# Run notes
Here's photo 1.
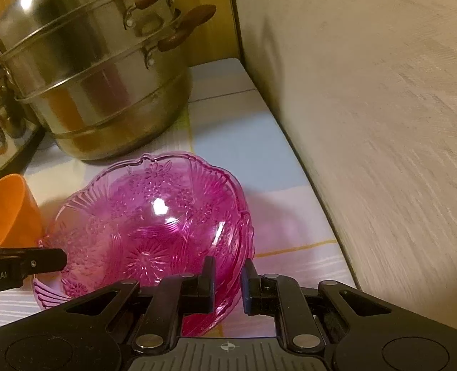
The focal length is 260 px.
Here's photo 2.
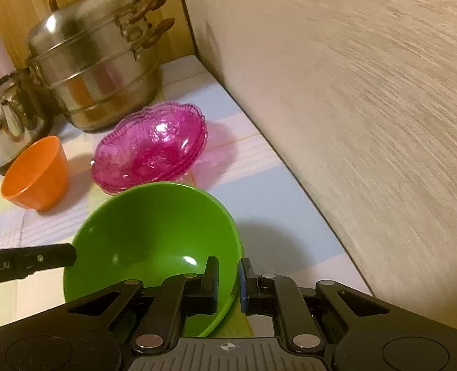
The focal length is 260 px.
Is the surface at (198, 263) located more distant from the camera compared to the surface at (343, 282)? nope
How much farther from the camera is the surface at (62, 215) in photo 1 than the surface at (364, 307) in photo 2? 12.8 cm
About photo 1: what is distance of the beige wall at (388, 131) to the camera 14.0 cm
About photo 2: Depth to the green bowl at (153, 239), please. 21.5 cm
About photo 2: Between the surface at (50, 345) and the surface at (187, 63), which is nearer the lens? the surface at (50, 345)
